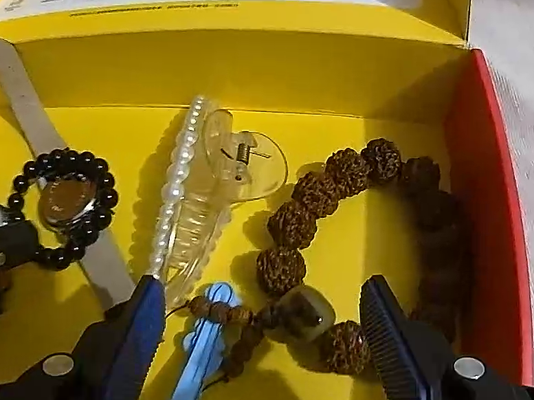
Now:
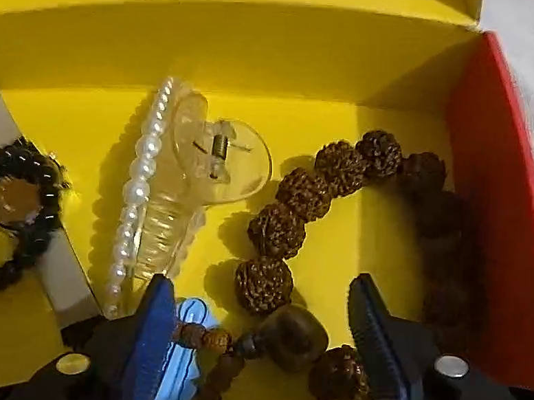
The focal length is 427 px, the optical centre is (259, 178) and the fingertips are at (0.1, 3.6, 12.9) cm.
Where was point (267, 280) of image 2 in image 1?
[283, 265]
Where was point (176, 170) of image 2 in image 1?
[207, 173]
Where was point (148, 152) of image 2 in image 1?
[183, 159]
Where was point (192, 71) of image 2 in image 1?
[219, 89]
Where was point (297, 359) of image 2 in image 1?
[309, 330]
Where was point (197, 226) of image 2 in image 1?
[224, 222]
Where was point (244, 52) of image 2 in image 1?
[263, 73]
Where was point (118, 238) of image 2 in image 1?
[157, 231]
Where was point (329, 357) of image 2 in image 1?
[336, 330]
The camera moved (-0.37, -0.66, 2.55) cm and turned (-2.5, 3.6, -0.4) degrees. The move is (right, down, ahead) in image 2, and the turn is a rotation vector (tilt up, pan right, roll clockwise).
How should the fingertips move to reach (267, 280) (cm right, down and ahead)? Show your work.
Match in image 1: (283, 265)
Lens distortion: small
Without the rotation = (283, 265) rotated by (2.5, -3.6, 0.4) degrees = (256, 246)
Shift in y = 246 - 280 = -34 px
Pixels from centre = 246 - 178 = 68 px
Depth = (focal length × move down - pixels from centre × move ahead) / shift = (427 × (-0.66) - 68 × 2.55) / (-34) = (-281.82 - 173.4) / (-34) = -455.22 / (-34) = 13.4 cm
Right of the camera = (x - centre x) × depth / focal length = (267 - 259) × 13.4 / 427 = 0.3 cm
Down from the camera = (y - centre y) × depth / focal length = (280 - 178) × 13.4 / 427 = 3.2 cm
Offset = (right, down, depth) - fingertips = (0.3, 3.2, 13.4) - (0.1, 3.6, 12.9) = (0.2, -0.4, 0.5) cm
Between the fingers? maybe
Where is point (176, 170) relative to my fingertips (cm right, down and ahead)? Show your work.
Match in image 1: (207, 173)
Lens distortion: small
Without the rotation = (207, 173) rotated by (2.5, -3.6, 0.4) degrees = (180, 154)
Shift in y = 154 - 170 = -16 px
Pixels from centre = 154 - 178 = -24 px
Depth = (focal length × move down - pixels from centre × move ahead) / shift = (427 × (-0.66) - (-24) × 2.55) / (-16) = (-281.82 - (-61.2)) / (-16) = -220.62 / (-16) = 13.8 cm
Right of the camera = (x - centre x) × depth / focal length = (176 - 259) × 13.8 / 427 = -2.7 cm
Down from the camera = (y - centre y) × depth / focal length = (170 - 178) × 13.8 / 427 = -0.3 cm
Offset = (right, down, depth) - fingertips = (-2.7, -0.3, 13.8) - (0.1, 3.6, 12.9) = (-2.8, -3.9, 0.9) cm
Between the fingers? no
